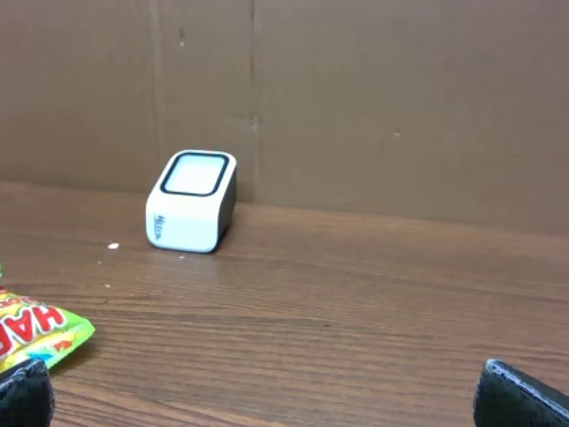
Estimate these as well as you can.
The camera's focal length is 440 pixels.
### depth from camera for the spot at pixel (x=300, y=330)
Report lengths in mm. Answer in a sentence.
The estimated depth of the spot at pixel (x=300, y=330) from the camera is 394 millimetres.

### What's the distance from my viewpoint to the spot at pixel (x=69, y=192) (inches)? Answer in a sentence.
Relative to the camera, the spot at pixel (x=69, y=192) sits at a depth of 26.8 inches.

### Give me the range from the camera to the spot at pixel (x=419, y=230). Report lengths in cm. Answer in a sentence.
The range from the camera to the spot at pixel (x=419, y=230) is 59.1 centimetres.

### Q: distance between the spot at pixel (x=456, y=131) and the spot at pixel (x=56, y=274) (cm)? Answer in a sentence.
The real-world distance between the spot at pixel (x=456, y=131) and the spot at pixel (x=56, y=274) is approximately 51.0 centimetres.

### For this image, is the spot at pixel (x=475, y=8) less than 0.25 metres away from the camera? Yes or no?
No

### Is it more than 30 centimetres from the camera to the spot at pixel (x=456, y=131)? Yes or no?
Yes

